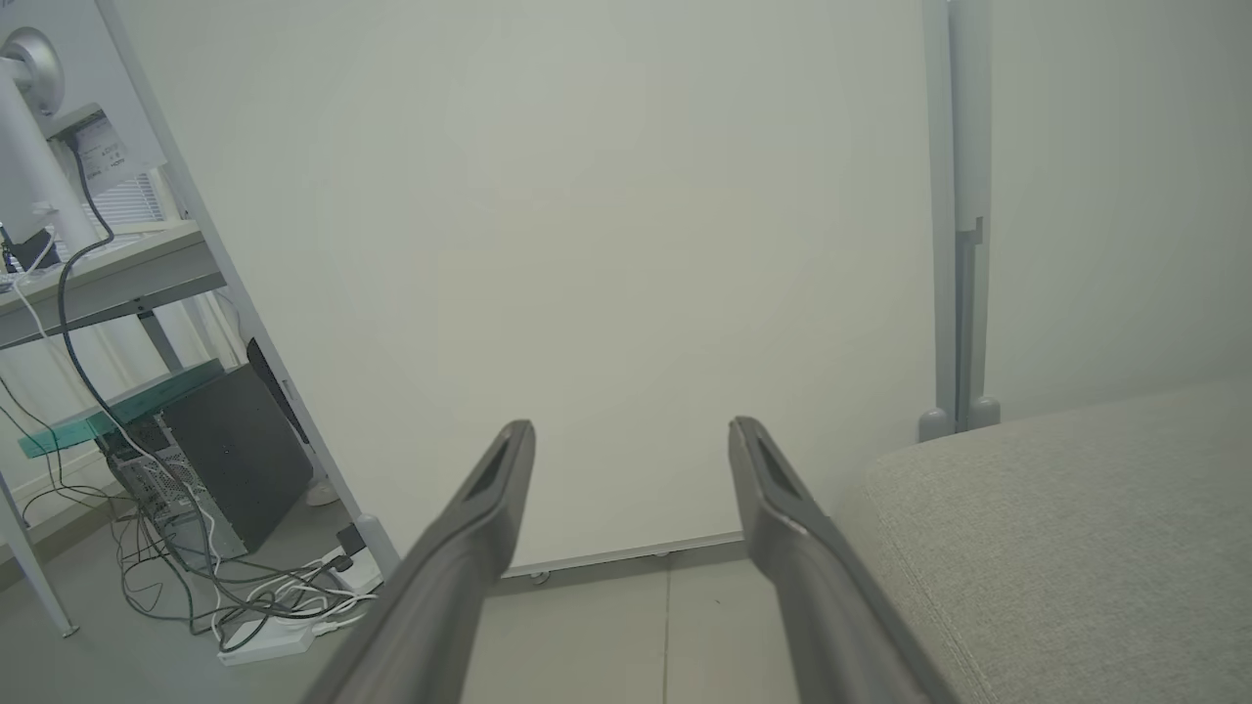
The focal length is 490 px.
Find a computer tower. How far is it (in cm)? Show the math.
Position in the image: (219, 433)
Edge pixels: (176, 398), (254, 551)
Span in the image = sqrt((254 - 176)^2 + (551 - 398)^2) = 172 px
Actual span ≈ 45.6 cm
Depth = focal length * actual span / span in the image = 490 * 45.6 / 172 = 129.9 cm
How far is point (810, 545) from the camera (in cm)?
7.3
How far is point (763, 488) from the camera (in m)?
0.085
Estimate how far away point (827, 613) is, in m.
0.063
